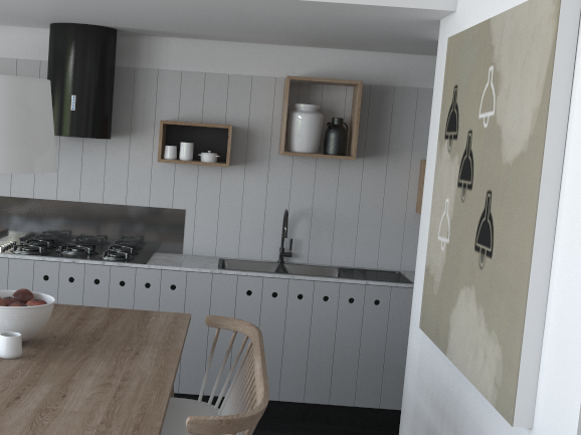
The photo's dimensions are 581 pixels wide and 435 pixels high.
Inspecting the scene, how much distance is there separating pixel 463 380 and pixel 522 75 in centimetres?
117

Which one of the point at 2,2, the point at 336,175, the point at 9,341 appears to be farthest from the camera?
the point at 336,175

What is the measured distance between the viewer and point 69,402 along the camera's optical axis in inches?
99.9

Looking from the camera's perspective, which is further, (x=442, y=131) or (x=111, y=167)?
(x=111, y=167)

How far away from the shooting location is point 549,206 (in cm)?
250

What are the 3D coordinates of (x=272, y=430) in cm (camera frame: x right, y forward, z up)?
(-10, 518, -125)

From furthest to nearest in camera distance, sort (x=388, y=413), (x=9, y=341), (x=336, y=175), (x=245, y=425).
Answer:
(x=336, y=175) > (x=388, y=413) > (x=9, y=341) > (x=245, y=425)

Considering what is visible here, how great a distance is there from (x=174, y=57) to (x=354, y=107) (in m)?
1.20

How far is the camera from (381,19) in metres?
4.29

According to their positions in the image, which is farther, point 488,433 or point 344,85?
point 344,85

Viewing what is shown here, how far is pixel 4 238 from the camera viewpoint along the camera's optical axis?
574 centimetres

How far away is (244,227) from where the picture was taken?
5832 millimetres

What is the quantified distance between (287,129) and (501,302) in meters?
3.04

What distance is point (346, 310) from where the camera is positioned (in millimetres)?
5340

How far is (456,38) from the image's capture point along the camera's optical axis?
11.7ft

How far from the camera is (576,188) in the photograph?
2.38 meters

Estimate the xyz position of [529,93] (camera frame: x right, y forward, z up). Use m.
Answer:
(0.69, 2.64, 0.36)

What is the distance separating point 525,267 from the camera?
2.55m

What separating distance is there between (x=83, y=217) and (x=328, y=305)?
67.9 inches

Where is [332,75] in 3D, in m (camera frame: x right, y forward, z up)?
(0.26, 5.78, 0.91)

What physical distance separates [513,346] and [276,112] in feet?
11.2

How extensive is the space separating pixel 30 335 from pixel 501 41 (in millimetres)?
1888
